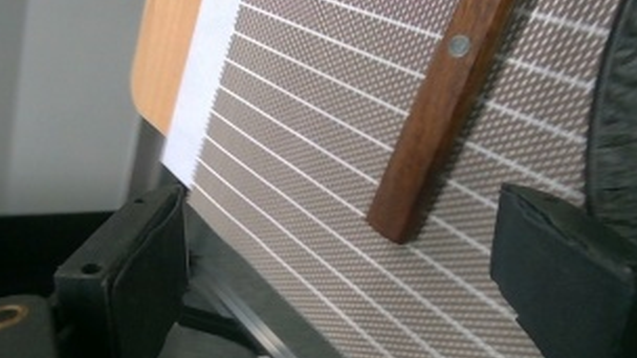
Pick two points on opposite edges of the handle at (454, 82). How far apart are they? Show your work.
Actual span ≈ 1.5 cm
Edge pixels: (427, 71), (477, 92)
Span in the image = √((477 - 427)² + (92 - 71)²) = 54 px
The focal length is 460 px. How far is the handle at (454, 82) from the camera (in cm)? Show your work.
Distance = focal length · actual span / span in the image = 460 · 1.5 / 54 = 12.8 cm
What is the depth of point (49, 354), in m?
0.06
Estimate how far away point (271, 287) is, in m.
0.20
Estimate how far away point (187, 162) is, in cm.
23.7
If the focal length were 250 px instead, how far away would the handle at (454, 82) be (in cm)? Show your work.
Distance = focal length · actual span / span in the image = 250 · 1.5 / 54 = 6.9 cm
